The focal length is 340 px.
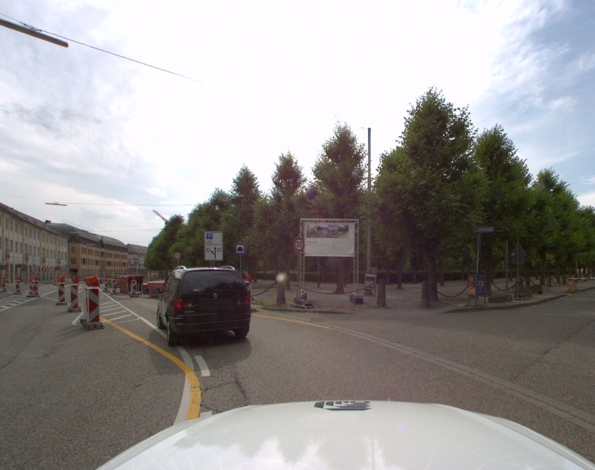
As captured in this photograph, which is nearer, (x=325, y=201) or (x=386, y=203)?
(x=386, y=203)

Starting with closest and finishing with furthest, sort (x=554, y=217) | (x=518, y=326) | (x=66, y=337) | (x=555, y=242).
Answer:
(x=518, y=326) < (x=66, y=337) < (x=554, y=217) < (x=555, y=242)

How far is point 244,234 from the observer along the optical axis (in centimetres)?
3173

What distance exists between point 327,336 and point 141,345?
420 centimetres

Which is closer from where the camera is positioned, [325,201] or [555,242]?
[325,201]

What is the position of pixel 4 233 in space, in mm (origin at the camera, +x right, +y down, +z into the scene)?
(-52297, 121, 69052)

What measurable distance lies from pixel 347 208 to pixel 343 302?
23.8ft

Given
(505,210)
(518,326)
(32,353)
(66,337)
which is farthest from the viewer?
(505,210)

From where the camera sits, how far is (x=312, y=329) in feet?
29.2

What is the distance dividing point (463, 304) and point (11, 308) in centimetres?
2289

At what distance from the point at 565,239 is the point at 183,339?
105 feet

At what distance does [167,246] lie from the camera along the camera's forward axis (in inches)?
2463

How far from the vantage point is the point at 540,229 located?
23317 millimetres

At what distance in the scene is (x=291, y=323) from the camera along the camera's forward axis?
10.3 metres

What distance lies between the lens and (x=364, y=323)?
9646 mm

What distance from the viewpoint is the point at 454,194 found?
47.6 ft

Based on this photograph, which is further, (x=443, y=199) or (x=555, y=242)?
(x=555, y=242)

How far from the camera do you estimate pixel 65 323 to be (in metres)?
12.3

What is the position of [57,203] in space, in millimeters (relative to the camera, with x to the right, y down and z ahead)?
(-23116, -2820, 37066)

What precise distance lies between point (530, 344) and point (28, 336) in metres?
12.5

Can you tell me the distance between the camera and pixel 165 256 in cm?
6848

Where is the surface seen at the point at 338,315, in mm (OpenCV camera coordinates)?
(1523, 2824, 11859)

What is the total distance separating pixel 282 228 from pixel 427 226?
12.5m
